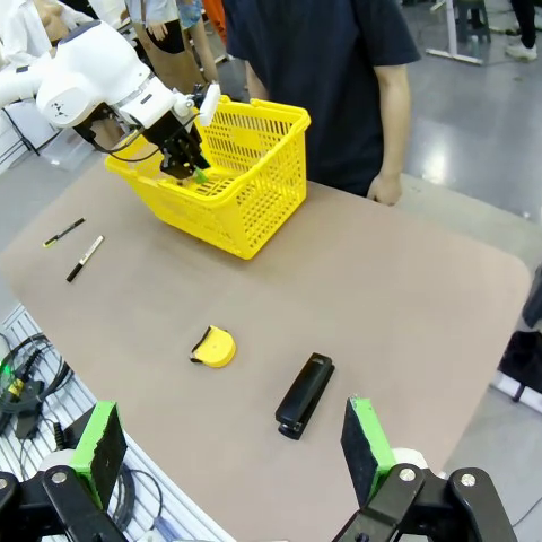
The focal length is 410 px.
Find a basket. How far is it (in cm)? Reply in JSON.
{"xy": [253, 189], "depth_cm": 62.7}
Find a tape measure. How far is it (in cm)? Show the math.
Position in the image: (216, 349)
Endpoints: (208, 365), (221, 330)
Apparent size = sqrt((221 - 208)^2 + (365 - 330)^2) = 37 px
Actual size: about 5.8 cm
Depth = focal length * actual size / apparent size = 410 * 5.8 / 37 = 64.3 cm
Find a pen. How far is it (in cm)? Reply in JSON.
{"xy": [47, 243], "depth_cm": 101.7}
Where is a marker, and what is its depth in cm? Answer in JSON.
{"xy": [85, 259], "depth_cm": 90.8}
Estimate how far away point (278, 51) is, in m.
0.775
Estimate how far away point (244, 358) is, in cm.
62.4
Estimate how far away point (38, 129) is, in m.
3.970
